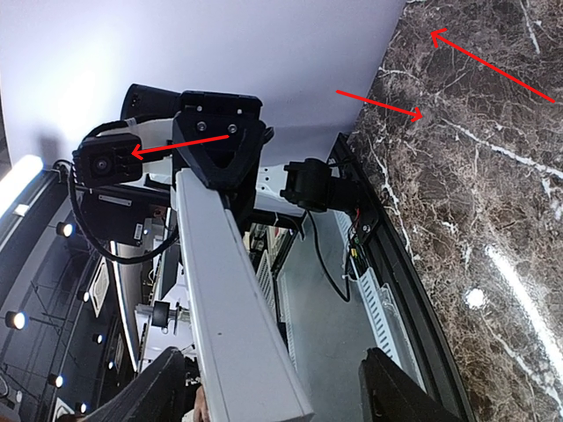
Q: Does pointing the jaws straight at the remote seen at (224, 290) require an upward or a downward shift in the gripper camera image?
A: up
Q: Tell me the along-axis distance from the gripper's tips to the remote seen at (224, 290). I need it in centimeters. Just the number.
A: 1.4
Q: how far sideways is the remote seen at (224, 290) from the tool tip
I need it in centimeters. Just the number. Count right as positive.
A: -1.6
